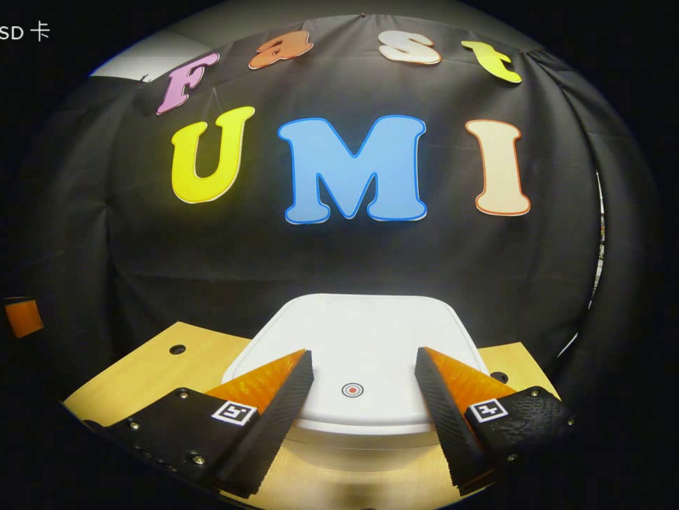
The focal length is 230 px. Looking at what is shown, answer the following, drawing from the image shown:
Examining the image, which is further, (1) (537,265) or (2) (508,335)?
(2) (508,335)

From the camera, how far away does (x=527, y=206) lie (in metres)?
0.405

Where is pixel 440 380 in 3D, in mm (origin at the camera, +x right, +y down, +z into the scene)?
(53, 78, 97)

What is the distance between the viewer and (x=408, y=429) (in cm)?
8.9

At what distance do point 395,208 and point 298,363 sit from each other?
16.28 inches

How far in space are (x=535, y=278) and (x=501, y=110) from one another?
0.531 meters

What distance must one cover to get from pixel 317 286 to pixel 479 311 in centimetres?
42.7

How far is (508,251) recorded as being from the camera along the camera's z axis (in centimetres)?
44.4

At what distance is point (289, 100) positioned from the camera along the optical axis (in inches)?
16.69

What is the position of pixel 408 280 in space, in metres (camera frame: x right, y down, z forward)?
(0.159, 0.066, 0.503)

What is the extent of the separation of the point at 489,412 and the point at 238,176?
604 millimetres

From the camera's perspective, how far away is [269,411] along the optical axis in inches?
2.87

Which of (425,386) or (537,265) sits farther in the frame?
(537,265)

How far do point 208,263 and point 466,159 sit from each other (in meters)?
0.720

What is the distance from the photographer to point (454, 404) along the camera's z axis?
0.071m

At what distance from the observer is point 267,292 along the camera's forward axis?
0.560 meters

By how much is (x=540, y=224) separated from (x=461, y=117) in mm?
368

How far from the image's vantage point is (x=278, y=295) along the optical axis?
559mm

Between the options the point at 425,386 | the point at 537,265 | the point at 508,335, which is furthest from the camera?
the point at 508,335

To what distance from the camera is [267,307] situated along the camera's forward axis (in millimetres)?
571

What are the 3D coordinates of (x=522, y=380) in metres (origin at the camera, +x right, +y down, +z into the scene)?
(0.403, 0.326, 0.308)

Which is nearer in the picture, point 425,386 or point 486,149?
point 425,386

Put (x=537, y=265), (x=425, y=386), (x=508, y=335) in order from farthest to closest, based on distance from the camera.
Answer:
(x=508, y=335), (x=537, y=265), (x=425, y=386)
